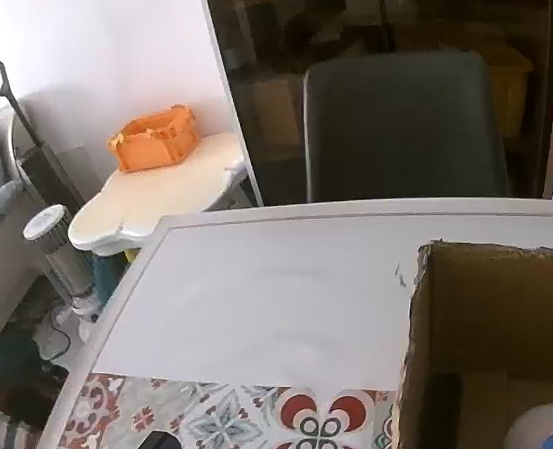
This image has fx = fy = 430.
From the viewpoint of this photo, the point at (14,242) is 68.6 in away.
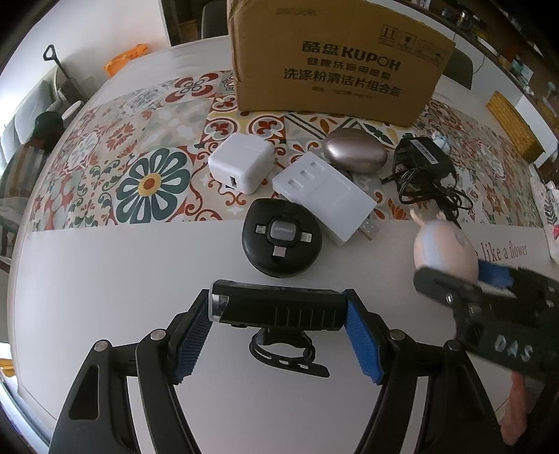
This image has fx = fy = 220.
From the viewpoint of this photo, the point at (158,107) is 9.4 in away.
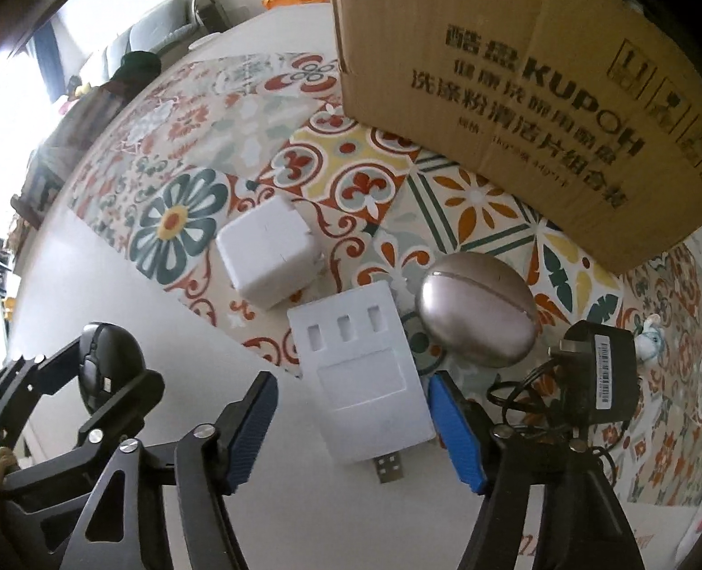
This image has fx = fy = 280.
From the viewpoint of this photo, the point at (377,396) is 4.4 in away.
